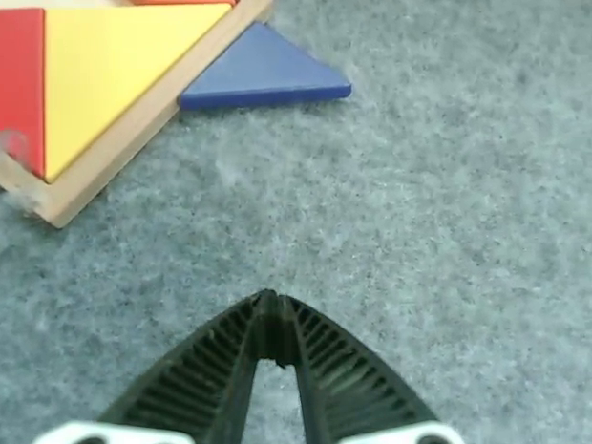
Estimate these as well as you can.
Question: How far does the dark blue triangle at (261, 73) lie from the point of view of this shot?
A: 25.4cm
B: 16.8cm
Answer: B

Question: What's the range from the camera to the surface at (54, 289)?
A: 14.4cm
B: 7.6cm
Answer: A

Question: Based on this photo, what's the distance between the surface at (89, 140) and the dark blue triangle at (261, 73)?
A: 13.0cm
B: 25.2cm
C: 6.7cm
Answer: C

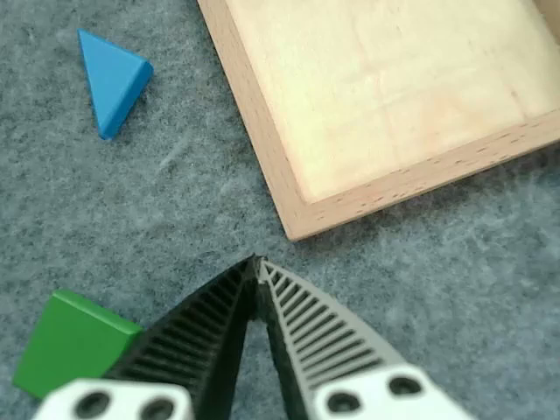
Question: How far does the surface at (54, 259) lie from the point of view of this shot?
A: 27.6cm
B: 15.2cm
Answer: B

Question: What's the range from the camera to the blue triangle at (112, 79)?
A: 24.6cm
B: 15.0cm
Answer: B

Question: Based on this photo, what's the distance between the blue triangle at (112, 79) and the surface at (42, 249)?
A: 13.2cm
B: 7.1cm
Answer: B

